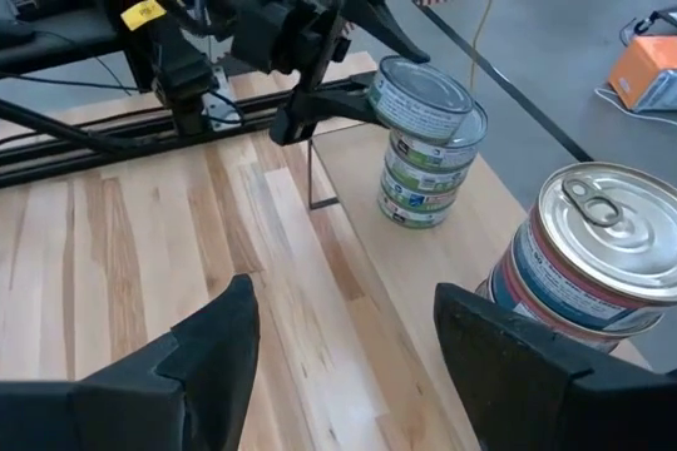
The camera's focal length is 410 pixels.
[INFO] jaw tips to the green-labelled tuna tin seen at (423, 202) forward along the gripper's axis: 0.302 m
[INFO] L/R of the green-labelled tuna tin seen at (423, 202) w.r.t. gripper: right
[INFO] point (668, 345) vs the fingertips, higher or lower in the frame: lower
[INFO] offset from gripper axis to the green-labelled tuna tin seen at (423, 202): right: 0.100 m, down: 0.064 m
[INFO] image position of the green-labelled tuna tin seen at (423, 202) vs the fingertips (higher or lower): higher
